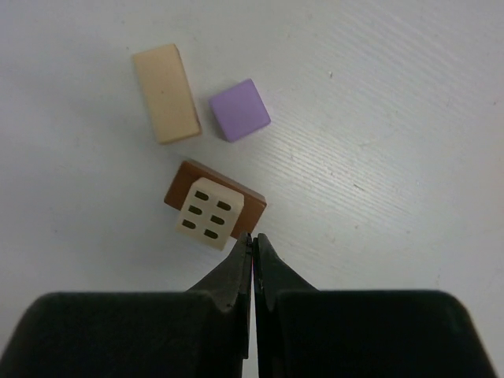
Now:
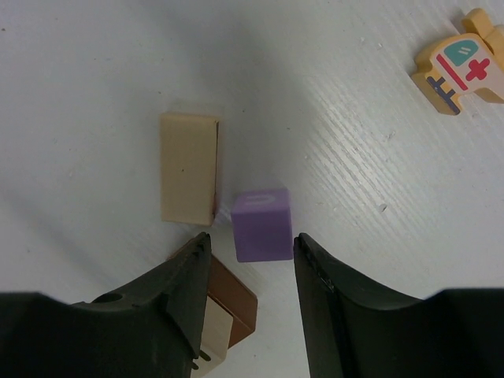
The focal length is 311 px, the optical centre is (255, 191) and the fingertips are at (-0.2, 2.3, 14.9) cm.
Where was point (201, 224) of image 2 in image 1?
[192, 133]
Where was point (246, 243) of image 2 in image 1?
[229, 122]
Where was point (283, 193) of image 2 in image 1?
[248, 82]
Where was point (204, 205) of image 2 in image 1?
[188, 115]
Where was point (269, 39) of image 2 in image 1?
out of view
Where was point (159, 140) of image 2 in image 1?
[137, 75]
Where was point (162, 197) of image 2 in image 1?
[153, 121]
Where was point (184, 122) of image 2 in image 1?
[151, 53]
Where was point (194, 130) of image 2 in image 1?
[161, 56]
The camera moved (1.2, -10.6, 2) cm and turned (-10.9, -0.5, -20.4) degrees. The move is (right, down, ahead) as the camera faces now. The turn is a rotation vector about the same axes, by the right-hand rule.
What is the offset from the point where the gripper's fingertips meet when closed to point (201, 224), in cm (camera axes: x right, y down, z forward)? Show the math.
Match in image 1: (192, 133)
Lens distortion: small
With the camera's turn undone = (192, 133) rotated by (10.9, 0.5, 20.4) degrees = (227, 51)
Shift in y = 51 - 224 = -173 px
Pixels from centre = 51 - 191 = -140 px
Depth = (focal length * move down - pixels from centre * move ahead) / shift = (311 * (-10.6) - (-140) * 2) / (-173) = (-3296.6 - (-280)) / (-173) = -3016.6 / (-173) = 17.4 cm
Right of the camera = (x - centre x) * depth / focal length = (201 - 255) * 17.4 / 311 = -3.0 cm
Down from the camera = (y - centre y) * depth / focal length = (224 - 191) * 17.4 / 311 = 1.8 cm
From the fingertips = (right, down, depth) - fingertips = (-3.0, 1.8, 17.4) - (-0.2, 2.3, 14.9) = (-2.8, -0.5, 2.5) cm
If I closed now, would that point be between the fingertips? no
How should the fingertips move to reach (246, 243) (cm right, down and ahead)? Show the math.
Match in image 1: (229, 122)
Lens distortion: small
With the camera's turn undone = (229, 122) rotated by (10.9, 0.5, 20.4) degrees = (268, 53)
Shift in y = 53 - 243 = -190 px
Pixels from centre = 53 - 191 = -138 px
Depth = (focal length * move down - pixels from centre * move ahead) / shift = (311 * (-10.6) - (-138) * 2) / (-190) = (-3296.6 - (-276)) / (-190) = -3020.6 / (-190) = 15.9 cm
Right of the camera = (x - centre x) * depth / focal length = (246 - 255) * 15.9 / 311 = -0.5 cm
Down from the camera = (y - centre y) * depth / focal length = (243 - 191) * 15.9 / 311 = 2.7 cm
From the fingertips = (right, down, depth) - fingertips = (-0.5, 2.7, 15.9) - (-0.2, 2.3, 14.9) = (-0.3, 0.4, 1.0) cm
If I closed now, would that point be between the fingertips? maybe
